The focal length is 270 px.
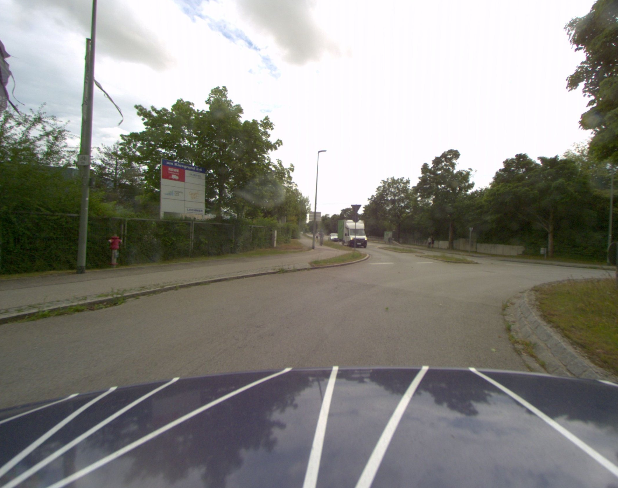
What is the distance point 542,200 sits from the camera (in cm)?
1929

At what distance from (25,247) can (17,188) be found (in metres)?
1.63

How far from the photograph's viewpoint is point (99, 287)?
24.0ft

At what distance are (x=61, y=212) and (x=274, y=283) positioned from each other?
656 cm

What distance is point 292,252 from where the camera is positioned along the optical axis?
18.8 m

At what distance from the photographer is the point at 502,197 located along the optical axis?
72.0ft

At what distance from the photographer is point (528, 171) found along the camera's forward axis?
21.2 meters

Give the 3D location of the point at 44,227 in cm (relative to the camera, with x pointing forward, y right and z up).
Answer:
(841, -748, 50)

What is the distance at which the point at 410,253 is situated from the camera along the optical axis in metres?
24.1

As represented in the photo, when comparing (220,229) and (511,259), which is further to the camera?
(511,259)

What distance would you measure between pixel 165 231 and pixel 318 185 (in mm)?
12900

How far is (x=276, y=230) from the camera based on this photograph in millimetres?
24928

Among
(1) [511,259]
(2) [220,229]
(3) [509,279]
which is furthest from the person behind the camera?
(1) [511,259]

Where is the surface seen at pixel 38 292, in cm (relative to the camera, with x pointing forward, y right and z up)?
(665, -598, -105)

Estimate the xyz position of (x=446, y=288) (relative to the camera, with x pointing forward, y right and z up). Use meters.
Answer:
(8.01, 4.36, -1.41)

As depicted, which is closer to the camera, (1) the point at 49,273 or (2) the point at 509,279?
(1) the point at 49,273

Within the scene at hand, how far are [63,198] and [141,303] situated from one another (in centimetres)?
551

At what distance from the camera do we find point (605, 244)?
61.4 ft

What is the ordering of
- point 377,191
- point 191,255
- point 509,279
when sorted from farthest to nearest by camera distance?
point 377,191
point 191,255
point 509,279

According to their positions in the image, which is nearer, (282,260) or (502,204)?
(282,260)

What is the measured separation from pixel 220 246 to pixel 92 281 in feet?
23.2

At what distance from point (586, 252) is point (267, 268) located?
2611 cm

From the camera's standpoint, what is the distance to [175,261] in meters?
12.2
